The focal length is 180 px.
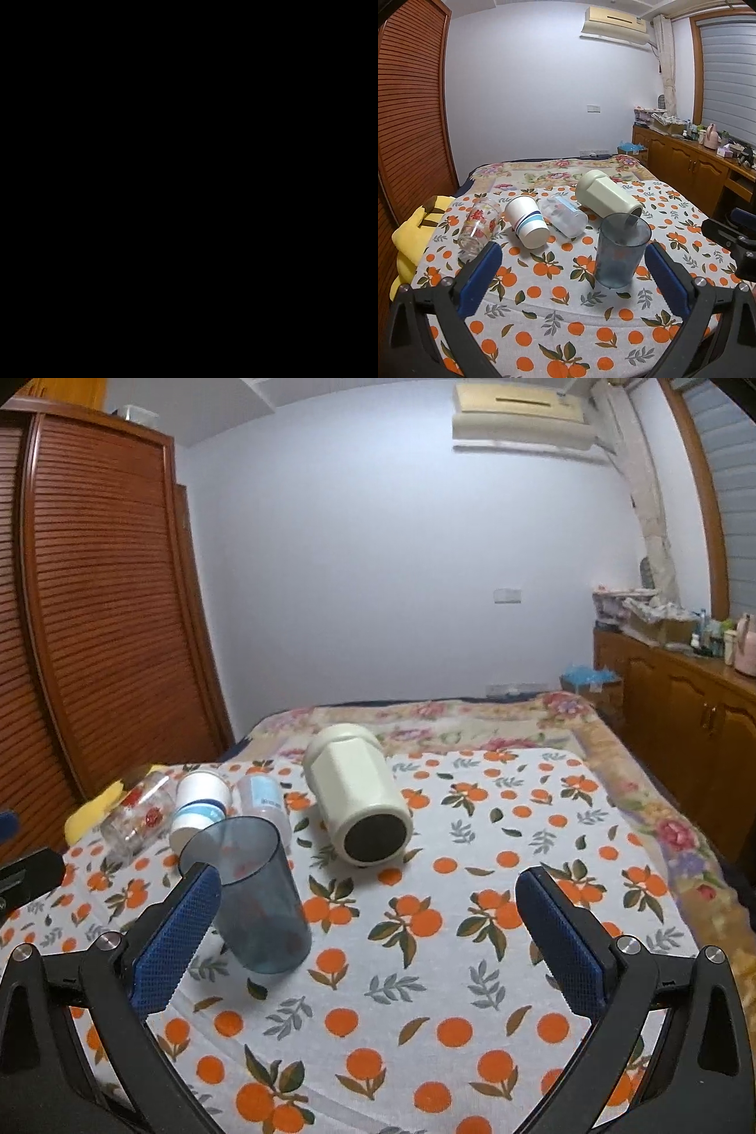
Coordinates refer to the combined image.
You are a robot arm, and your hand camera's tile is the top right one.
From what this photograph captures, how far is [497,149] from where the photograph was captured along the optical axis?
7.065ft

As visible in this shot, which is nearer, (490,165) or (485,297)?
(485,297)

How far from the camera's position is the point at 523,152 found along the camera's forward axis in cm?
224.7

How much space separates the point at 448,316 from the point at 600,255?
7.82 inches

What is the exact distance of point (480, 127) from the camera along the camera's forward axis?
6.470 feet

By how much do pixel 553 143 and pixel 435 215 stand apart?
1.910 meters

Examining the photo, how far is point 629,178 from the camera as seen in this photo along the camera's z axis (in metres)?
1.239

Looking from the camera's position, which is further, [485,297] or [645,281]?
[645,281]

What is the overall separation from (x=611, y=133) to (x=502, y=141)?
1.465 metres

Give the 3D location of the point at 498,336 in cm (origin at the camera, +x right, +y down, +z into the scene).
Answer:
(-9.0, 18.6, 15.6)

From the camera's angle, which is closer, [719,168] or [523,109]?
[719,168]

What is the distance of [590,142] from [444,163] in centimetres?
182.8

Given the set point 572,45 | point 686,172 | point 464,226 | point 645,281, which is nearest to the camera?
point 645,281

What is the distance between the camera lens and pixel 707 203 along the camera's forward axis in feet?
3.927

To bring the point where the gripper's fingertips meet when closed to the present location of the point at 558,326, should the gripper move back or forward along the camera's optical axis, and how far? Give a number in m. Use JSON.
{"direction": "forward", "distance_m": 0.049}

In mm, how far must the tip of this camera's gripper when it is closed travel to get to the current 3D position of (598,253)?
111

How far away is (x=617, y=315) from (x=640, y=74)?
107.01 inches

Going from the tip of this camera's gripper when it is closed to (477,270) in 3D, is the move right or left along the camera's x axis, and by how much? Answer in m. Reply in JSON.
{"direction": "left", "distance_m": 0.052}

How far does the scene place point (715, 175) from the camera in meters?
1.083

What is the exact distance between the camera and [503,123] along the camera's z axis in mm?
2021

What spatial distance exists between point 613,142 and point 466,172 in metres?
2.097

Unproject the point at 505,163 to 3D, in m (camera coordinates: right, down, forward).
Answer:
(-0.522, -0.218, 1.434)

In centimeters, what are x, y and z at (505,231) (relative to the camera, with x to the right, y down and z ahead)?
(-12.6, 8.7, 34.5)

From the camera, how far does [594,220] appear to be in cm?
38.4

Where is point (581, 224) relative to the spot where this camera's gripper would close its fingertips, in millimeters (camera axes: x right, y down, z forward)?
(21, 29, 201)

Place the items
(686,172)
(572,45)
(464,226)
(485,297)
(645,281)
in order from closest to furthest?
(485,297) < (645,281) < (464,226) < (686,172) < (572,45)

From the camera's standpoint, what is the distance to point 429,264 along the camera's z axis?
24.1 cm
